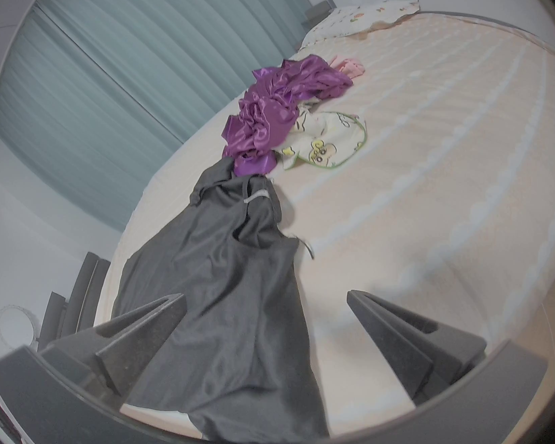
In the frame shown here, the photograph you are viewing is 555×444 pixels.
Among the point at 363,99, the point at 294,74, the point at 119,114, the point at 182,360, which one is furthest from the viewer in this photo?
the point at 119,114

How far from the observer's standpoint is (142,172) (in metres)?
1.47

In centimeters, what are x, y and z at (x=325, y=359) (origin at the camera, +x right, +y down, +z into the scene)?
(4.2, 11.3, 12.2)

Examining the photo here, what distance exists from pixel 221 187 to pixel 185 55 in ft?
4.87

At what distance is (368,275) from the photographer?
0.461ft

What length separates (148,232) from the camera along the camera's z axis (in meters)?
0.51

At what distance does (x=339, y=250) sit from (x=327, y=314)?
60 millimetres

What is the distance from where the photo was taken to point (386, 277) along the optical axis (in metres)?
0.13

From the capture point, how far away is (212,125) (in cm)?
85.0

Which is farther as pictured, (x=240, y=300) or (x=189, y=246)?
(x=189, y=246)

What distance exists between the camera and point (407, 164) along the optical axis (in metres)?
0.17

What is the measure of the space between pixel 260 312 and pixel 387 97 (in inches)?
14.68

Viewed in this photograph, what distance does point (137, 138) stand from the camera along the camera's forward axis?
3.984 ft

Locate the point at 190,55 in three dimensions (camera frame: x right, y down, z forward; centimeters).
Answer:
(-66.2, -130.5, 90.7)

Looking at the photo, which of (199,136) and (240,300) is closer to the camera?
(240,300)

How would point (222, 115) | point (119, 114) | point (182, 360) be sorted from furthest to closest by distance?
point (119, 114)
point (222, 115)
point (182, 360)

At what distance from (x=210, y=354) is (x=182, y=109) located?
1.70m

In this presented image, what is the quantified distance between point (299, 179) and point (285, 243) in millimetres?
107

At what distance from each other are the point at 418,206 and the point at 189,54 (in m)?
1.70

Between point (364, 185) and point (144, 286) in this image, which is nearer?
point (364, 185)

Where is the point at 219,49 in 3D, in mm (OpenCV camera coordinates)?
(-428, -1357, 948)

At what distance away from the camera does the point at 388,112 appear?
21.4cm

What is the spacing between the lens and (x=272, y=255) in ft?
0.63
